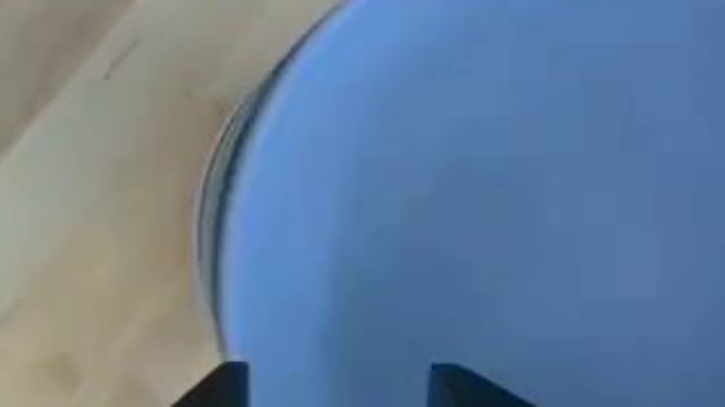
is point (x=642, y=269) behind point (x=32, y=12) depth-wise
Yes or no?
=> No
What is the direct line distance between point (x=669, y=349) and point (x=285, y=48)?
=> 0.22 m
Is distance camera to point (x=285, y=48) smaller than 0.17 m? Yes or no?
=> No
